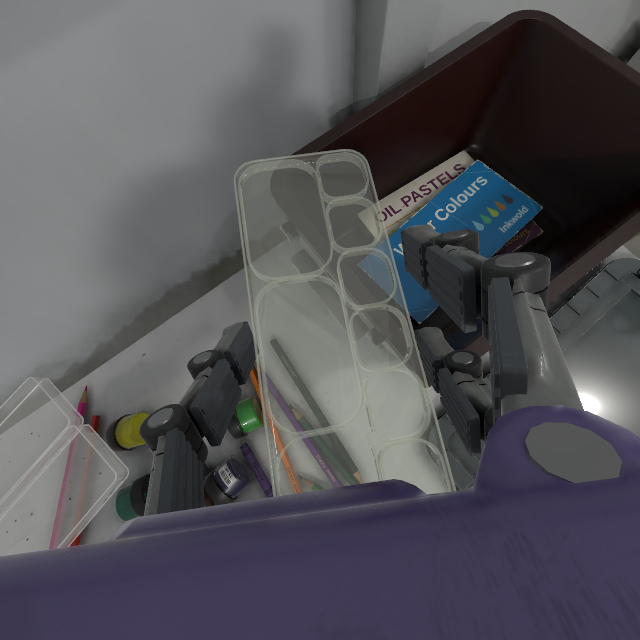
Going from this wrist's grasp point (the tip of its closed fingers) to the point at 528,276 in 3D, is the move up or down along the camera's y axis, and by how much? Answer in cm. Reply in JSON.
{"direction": "up", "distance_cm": 1.7}

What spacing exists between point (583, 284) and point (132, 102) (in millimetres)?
442

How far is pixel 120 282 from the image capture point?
31.0 cm

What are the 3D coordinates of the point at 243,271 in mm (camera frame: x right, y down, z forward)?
(-91, -58, 360)

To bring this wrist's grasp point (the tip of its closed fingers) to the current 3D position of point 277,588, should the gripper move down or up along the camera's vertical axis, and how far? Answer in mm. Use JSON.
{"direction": "down", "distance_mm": 16}

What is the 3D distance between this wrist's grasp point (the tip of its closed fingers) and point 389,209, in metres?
0.249

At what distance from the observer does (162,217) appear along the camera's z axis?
0.279 m

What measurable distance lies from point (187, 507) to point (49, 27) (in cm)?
23.0

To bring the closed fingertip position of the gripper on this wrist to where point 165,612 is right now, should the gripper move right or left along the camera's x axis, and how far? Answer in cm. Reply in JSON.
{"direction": "left", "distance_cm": 1.8}

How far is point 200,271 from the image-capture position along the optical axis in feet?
1.235

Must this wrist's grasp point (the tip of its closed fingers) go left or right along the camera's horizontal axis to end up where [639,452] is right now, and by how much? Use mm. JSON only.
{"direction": "right", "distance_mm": 26}

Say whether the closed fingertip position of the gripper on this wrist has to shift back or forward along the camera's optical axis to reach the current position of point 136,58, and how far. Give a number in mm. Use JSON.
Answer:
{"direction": "forward", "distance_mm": 32}

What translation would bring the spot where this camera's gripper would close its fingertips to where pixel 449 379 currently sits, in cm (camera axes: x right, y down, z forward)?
(4.8, 1.8, -2.4)

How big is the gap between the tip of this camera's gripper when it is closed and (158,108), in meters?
0.200

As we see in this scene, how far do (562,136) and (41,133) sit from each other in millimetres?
432

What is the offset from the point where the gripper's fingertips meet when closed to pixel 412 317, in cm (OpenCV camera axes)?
(8.7, -0.9, 15.0)

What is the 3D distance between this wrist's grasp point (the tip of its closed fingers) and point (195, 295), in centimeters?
31.9

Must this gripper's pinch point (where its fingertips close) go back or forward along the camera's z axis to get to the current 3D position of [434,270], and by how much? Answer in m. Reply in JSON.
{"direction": "back", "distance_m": 0.044}

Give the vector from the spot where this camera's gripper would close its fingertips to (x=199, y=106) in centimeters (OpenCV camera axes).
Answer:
(-9.3, -16.4, 7.5)

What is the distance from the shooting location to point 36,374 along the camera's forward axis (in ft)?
1.125
